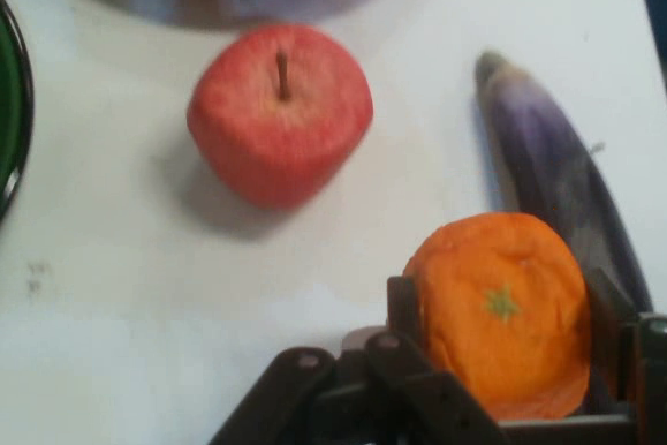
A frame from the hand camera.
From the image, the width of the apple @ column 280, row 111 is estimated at 6.2 centimeters.
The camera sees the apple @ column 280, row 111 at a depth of 26.2 centimeters.
